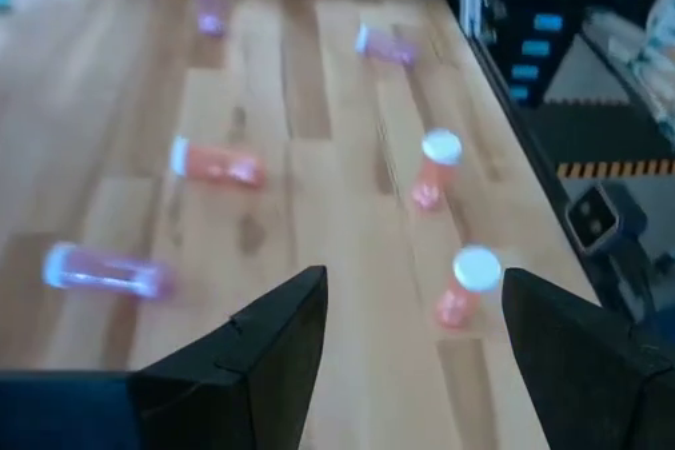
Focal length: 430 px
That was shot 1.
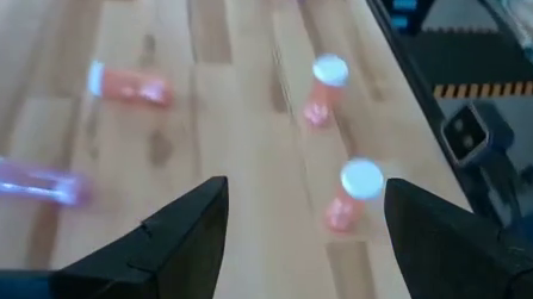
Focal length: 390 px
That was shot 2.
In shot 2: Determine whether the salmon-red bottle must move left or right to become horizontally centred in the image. left
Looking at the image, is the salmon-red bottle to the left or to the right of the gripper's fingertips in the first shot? right
